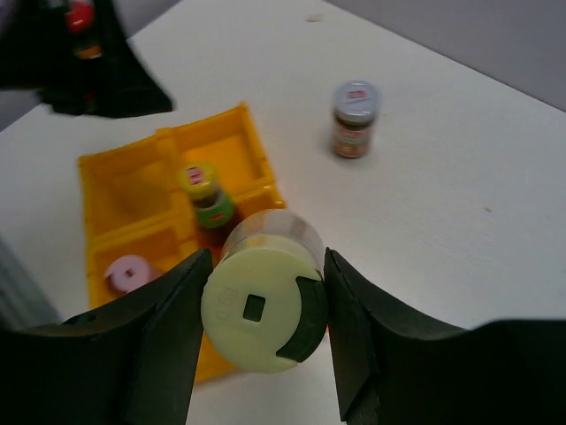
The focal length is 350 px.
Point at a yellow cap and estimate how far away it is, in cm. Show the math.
Position in the image: (197, 177)
Edge pixels: (181, 186), (215, 173)
Size in the image = √((215 − 181)² + (186 − 173)²) = 36 px
True size ≈ 3.1 cm
Depth = focal length × true size / size in the image = 350 × 3.1 / 36 = 30.1 cm
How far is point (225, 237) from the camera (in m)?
0.367
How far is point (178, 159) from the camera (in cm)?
45.5
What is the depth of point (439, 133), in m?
0.522
